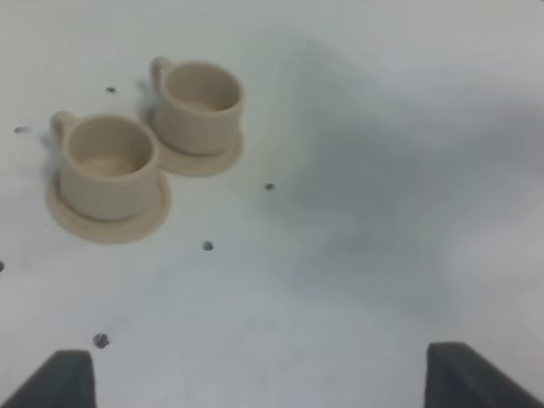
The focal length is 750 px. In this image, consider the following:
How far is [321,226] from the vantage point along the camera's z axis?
19.49 inches

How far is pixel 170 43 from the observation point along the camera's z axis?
0.605m

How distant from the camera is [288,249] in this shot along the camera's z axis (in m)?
0.476

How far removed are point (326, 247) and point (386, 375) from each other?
0.091 meters

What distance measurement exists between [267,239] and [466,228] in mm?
142

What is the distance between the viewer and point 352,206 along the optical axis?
20.20 inches

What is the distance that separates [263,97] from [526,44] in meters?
0.279

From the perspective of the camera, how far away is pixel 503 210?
0.541 metres

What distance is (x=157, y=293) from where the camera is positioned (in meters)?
0.436

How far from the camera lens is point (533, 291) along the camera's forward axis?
0.493m

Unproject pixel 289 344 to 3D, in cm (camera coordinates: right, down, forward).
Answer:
(1.0, 8.0, 43.1)

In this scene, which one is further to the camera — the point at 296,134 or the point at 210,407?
the point at 296,134

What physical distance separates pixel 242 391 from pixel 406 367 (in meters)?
0.097

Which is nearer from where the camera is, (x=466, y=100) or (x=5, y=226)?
(x=5, y=226)

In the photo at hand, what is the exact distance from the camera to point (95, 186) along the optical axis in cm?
43.3

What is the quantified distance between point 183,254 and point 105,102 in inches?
5.84

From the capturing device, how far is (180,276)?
44.7 cm

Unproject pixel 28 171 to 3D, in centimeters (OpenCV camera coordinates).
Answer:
(-15.8, -2.1, 48.1)

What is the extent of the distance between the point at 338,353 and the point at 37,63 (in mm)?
311

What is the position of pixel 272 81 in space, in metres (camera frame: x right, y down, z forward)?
(0.000, -0.097, 0.594)
